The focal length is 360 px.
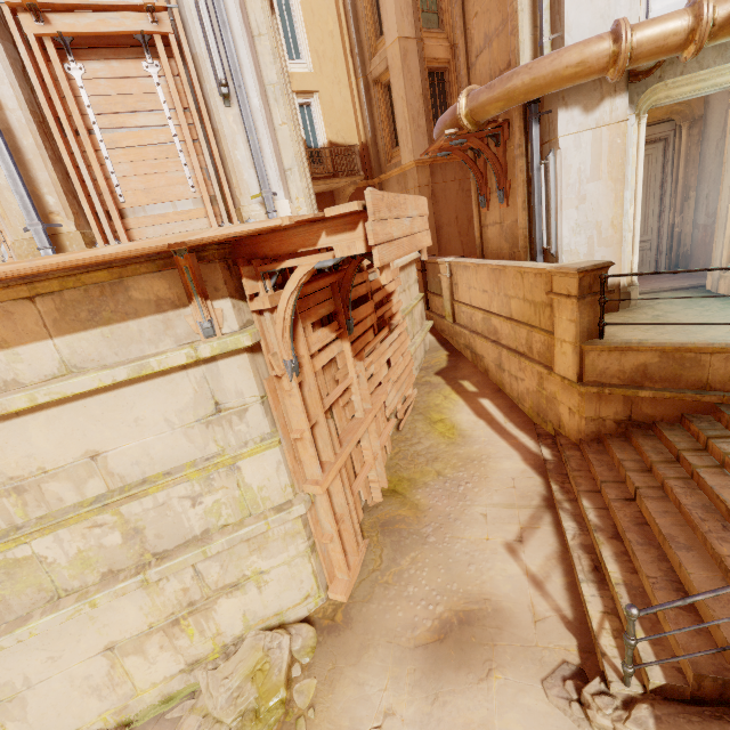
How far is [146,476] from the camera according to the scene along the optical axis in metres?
3.87

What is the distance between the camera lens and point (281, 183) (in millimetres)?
5516

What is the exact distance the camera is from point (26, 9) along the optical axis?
4.06 meters

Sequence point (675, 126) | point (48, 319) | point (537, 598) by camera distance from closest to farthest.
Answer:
point (48, 319) → point (537, 598) → point (675, 126)

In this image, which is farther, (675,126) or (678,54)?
(675,126)

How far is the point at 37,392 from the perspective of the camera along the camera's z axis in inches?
125

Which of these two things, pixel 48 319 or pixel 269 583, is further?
pixel 269 583

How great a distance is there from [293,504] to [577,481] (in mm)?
4296

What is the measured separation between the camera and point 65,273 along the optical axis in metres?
3.16

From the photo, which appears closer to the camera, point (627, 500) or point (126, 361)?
point (126, 361)

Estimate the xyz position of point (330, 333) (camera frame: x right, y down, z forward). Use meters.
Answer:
(-0.49, -0.44, 5.16)

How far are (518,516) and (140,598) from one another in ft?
16.7

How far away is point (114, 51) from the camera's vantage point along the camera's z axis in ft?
15.0

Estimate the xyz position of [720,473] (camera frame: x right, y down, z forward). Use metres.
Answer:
(4.21, 1.29, 4.32)

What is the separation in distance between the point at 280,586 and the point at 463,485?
339 cm

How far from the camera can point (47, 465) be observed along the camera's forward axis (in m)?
3.48

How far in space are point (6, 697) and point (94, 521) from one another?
6.68ft

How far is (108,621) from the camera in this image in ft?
13.0

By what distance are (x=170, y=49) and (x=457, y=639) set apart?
27.2ft

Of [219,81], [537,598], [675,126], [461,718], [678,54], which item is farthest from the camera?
[675,126]

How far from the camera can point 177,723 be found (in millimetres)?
4254

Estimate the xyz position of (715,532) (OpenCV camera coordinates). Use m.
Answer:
(3.68, 1.75, 3.83)

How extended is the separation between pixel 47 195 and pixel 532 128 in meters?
7.30
